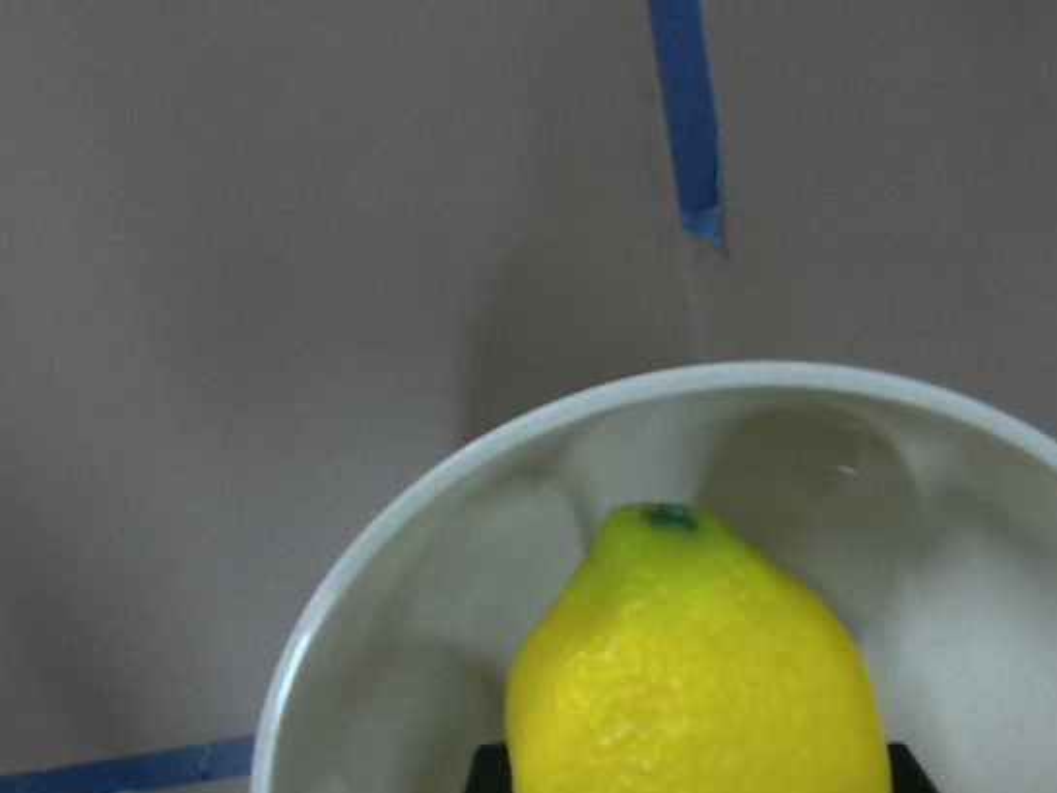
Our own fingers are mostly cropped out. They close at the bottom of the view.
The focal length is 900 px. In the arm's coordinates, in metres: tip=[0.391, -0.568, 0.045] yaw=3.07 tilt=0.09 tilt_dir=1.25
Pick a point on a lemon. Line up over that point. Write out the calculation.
Lemon: at (701, 737)
Spot straight below the gripper: (680, 671)
Error right in the picture ≈ 0.000 m
Error up in the picture ≈ 0.026 m (measured parallel to the ground, though from here the point appears below the landing spot)
Picture right, in the arm's axes = (cos(yaw), sin(yaw)) = (cos(3.07), sin(3.07)) = (-0.997, 0.072)
Picture up, in the arm's axes = (-sin(yaw), cos(yaw)) = (-0.072, -0.997)
Move = error right × picture right + error up × picture up = 0.000 × (-0.997, 0.072) + 0.026 × (-0.072, -0.997) = (-0.002, -0.026) m
New position = tip + move = (0.391, -0.568) + (-0.002, -0.026) = (0.389, -0.594) m
Length of the move = √((-0.002)² + (-0.026)²) = 0.026 m
Already lined up (within 0.02 m)? 0.026 ≥ 0.02, so no
